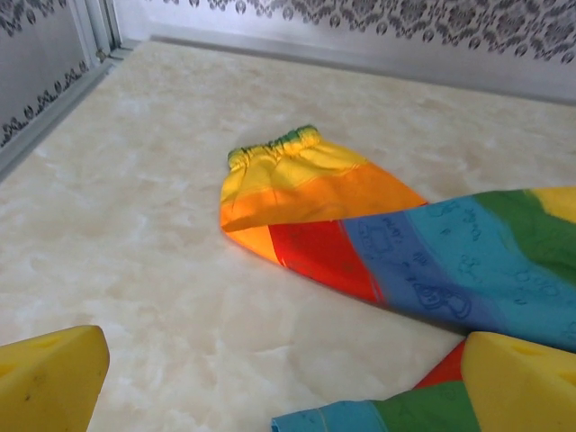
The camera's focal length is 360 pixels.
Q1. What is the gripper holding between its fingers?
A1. Nothing visible

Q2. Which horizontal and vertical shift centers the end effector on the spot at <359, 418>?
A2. Lining the jaws up with the spot at <359, 418> requires a translation of 33 millimetres to the right and 76 millimetres down.

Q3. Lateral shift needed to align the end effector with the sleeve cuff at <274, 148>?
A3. The sideways correction needed to align the end effector with the sleeve cuff at <274, 148> is 8 millimetres to the left.

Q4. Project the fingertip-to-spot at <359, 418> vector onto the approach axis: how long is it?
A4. Along where the gripper points, the separation between its tips and the spot at <359, 418> is 32 millimetres.

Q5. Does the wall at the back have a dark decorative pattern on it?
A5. Yes

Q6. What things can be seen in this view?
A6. Striped colorful fabric garment, marbled cream surface, patterned wall, yellow gripper fingers

